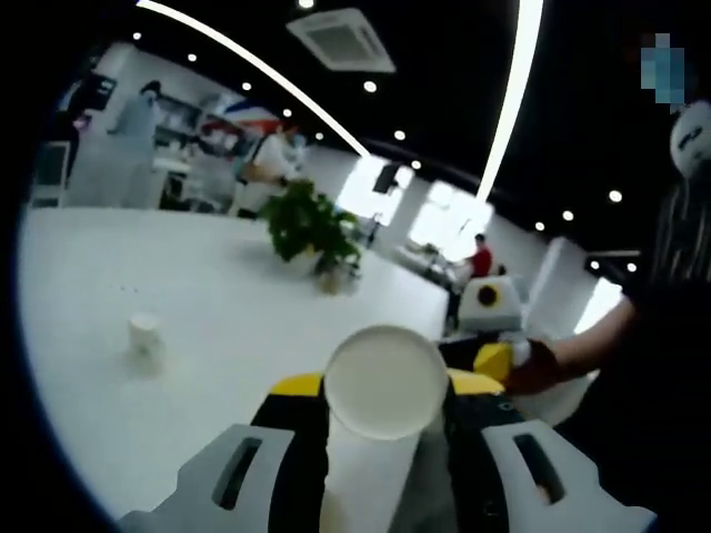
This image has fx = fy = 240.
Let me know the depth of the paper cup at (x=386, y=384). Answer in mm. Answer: That's 90 millimetres.
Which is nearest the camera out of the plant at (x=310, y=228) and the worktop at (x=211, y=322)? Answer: Should be the worktop.
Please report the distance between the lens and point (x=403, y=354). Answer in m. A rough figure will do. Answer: I'd say 0.10 metres.
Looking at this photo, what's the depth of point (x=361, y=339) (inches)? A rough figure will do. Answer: Looks like 4 inches.
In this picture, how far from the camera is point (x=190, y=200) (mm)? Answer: 1796 millimetres or so.
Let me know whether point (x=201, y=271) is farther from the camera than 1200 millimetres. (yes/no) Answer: no
